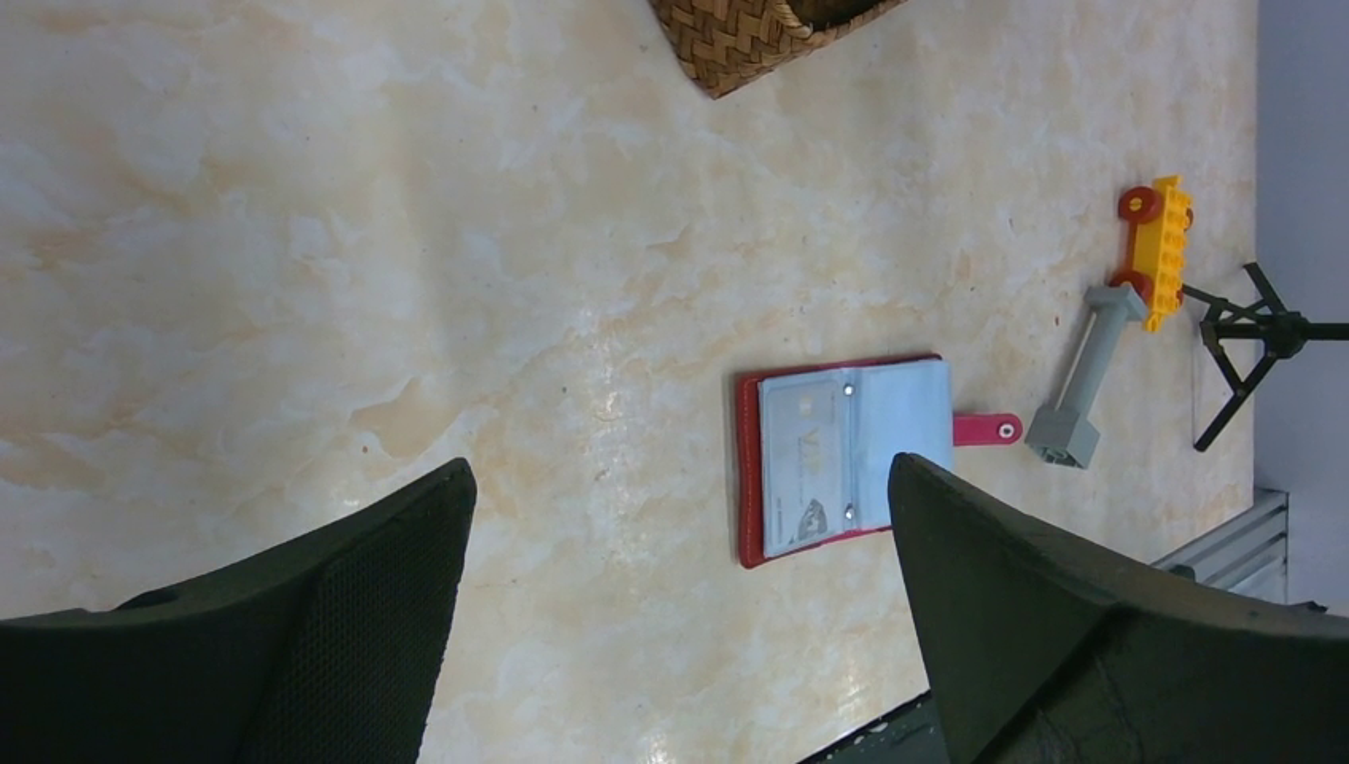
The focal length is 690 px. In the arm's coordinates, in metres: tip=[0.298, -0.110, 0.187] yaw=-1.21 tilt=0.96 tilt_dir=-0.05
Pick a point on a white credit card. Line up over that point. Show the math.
White credit card: pixel (802, 405)
Going straight down, the gripper lands at: (488, 420)
Gap right in the picture: about 0.166 m
Gap up in the picture: about 0.003 m
Picture right, in the arm's axes = (cos(yaw), sin(yaw)) = (cos(-1.21), sin(-1.21)) = (0.353, -0.936)
Picture up, in the arm's axes = (-sin(yaw), cos(yaw)) = (0.936, 0.353)
Move = gap right * picture right + gap up * picture up = 0.166 * (0.353, -0.936) + 0.003 * (0.936, 0.353) = (0.061, -0.154) m
Target = tip + move = (0.298, -0.110) + (0.061, -0.154) = (0.359, -0.264) m
Distance to move = sqrt(0.061^2 + (-0.154)^2) = 0.166 m
Lined up before moving (within 0.02 m)? 0.166 >= 0.02, so no
